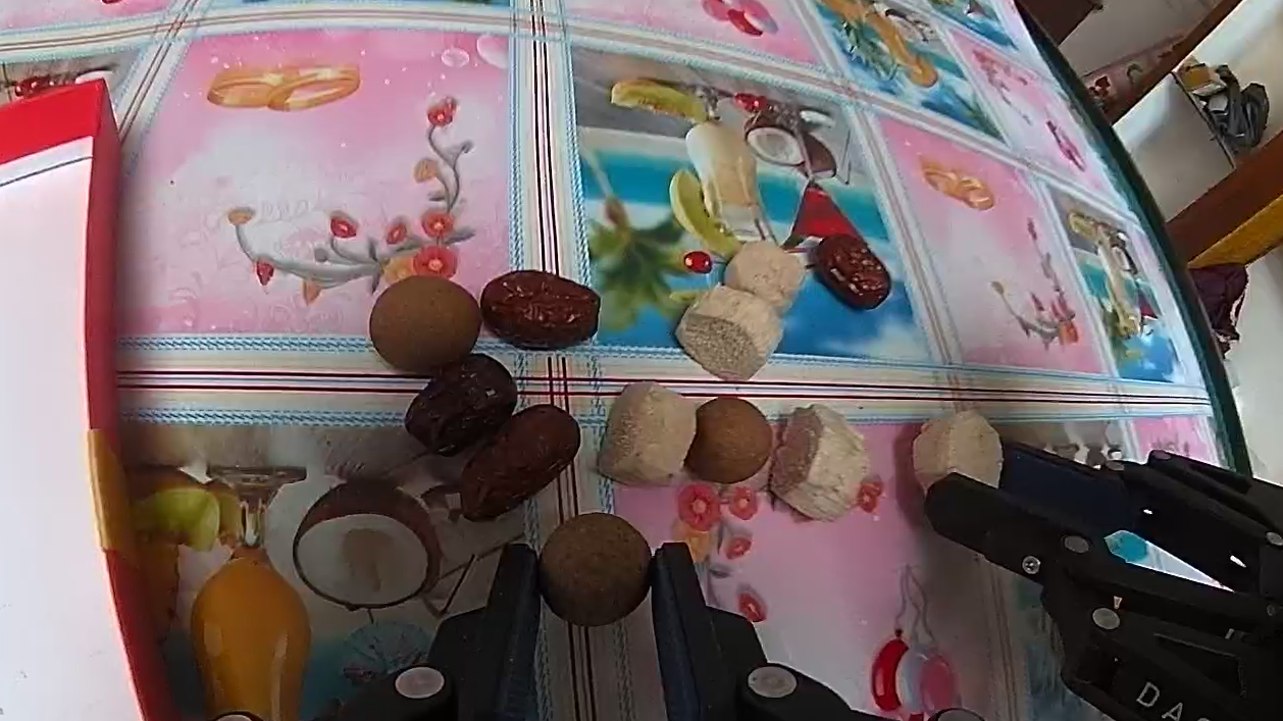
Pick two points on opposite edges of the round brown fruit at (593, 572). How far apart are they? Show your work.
Real span ≈ 2.2 cm
Edges: (590, 625), (598, 513)
Span in the image = √((598 − 590)² + (625 − 513)²) = 112 px
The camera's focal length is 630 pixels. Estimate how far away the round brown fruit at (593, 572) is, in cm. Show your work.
Depth = focal length × real span ÷ span in the image = 630 × 2.2 ÷ 112 = 12.4 cm
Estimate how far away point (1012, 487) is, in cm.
16.2
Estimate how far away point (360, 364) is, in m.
0.148
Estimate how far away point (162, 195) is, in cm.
14.8
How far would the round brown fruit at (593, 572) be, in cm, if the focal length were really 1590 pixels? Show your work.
Depth = focal length × real span ÷ span in the image = 1590 × 2.2 ÷ 112 = 31.2 cm
